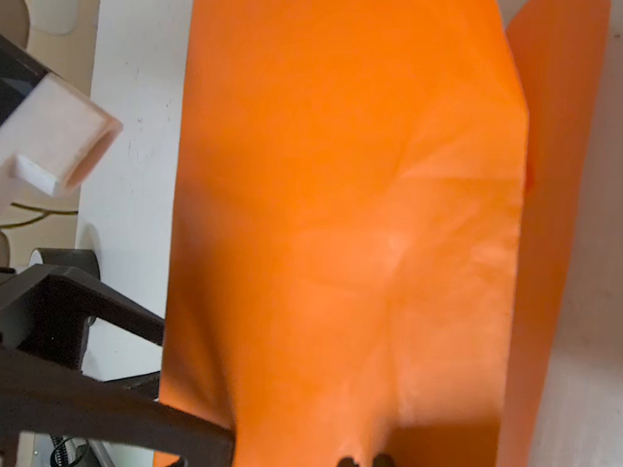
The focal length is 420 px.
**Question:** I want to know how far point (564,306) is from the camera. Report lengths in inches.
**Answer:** 5.2in

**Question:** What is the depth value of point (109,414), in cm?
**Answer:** 12.5cm

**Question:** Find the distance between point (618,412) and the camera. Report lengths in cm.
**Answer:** 11.9cm

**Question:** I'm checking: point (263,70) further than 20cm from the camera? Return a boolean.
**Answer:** False

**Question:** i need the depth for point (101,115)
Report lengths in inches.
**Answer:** 5.6in

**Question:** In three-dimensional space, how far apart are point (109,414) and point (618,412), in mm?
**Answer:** 153mm

